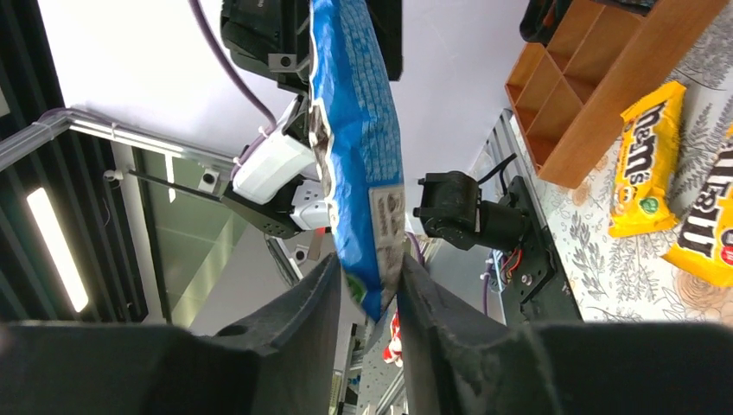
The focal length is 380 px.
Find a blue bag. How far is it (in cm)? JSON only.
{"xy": [354, 129], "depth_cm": 11.2}
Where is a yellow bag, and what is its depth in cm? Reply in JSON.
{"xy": [642, 215], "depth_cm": 29.8}
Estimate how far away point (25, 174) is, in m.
2.194
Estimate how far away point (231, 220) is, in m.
3.262
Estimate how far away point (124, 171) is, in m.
2.886
